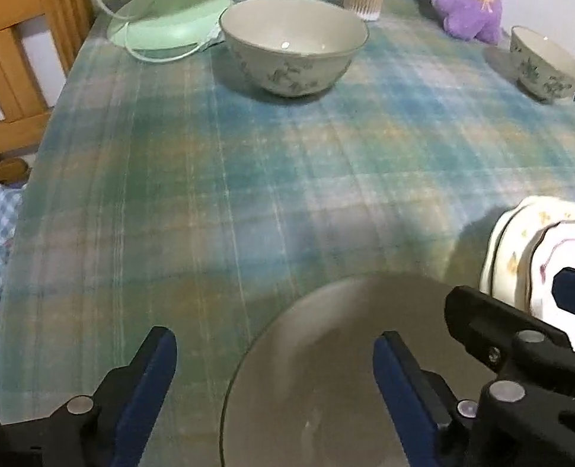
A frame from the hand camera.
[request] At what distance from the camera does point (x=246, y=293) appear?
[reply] 21.2 cm.
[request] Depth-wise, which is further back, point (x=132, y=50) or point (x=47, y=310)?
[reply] Point (x=132, y=50).
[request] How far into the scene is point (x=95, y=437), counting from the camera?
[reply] 6.2 cm.
